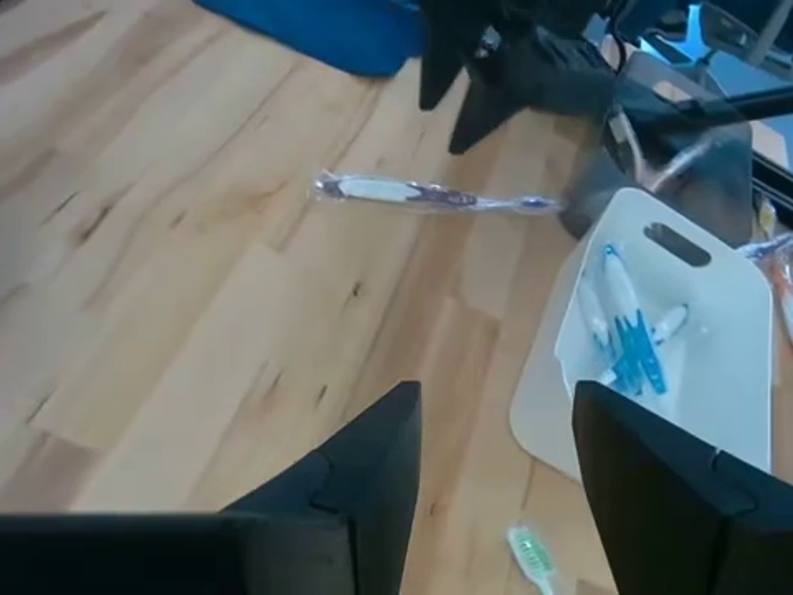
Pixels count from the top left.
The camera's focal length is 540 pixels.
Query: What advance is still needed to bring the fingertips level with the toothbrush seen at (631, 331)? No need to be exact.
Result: 25 centimeters
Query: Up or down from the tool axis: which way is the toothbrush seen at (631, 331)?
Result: down
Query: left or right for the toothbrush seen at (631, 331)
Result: right
